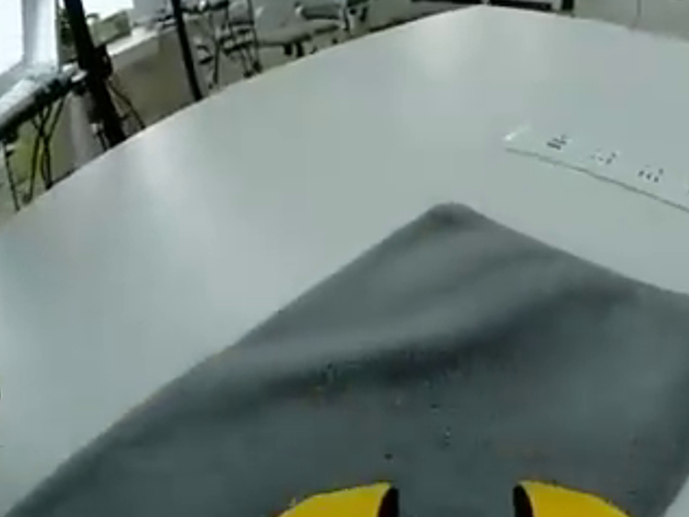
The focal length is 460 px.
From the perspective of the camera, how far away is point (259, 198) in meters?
0.356

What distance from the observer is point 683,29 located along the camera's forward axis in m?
1.653

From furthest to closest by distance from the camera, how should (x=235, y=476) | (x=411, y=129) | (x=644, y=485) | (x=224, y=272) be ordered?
(x=411, y=129), (x=224, y=272), (x=235, y=476), (x=644, y=485)

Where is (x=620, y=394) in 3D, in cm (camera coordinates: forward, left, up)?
(16.2, -11.4, -5.8)

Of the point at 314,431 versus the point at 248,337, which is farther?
the point at 248,337

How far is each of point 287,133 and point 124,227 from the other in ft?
0.602

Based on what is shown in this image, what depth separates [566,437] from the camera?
0.155 m

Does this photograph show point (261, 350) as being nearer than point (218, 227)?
Yes

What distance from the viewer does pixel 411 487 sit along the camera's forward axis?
158mm

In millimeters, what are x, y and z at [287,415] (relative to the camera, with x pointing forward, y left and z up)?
(197, 27, -69)

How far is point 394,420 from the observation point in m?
0.184

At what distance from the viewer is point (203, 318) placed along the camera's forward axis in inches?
10.33

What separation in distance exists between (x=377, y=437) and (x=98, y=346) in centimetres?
19.3

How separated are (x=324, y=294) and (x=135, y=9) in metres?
4.596

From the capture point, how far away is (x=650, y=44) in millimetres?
585

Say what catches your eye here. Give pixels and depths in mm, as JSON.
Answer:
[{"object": "towel", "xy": [440, 363], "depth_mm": 201}, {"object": "white power strip", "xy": [668, 198], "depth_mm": 265}]

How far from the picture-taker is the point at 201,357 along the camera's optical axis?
23.9 cm

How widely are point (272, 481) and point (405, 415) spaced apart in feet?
0.207
